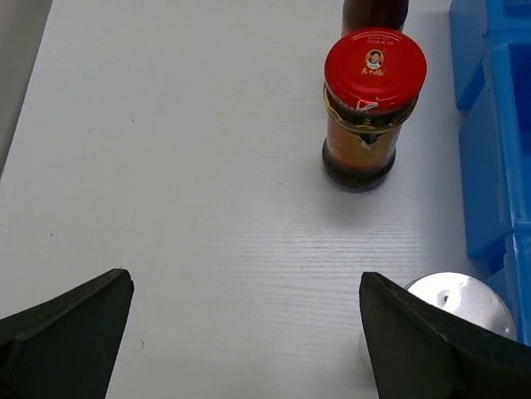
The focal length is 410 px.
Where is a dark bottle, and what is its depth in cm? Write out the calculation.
Pixel: (376, 1)
Edges: (343, 6), (407, 6)
Span in pixels = 407 − 343 = 64 px
Physical span ≈ 5.0 cm
Depth = focal length × physical span / span in pixels = 410 × 5.0 / 64 = 32.0 cm
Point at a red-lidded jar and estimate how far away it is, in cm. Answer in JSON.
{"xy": [376, 66], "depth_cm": 26.7}
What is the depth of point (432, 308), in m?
0.105
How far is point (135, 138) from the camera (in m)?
0.438
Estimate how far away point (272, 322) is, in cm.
35.9
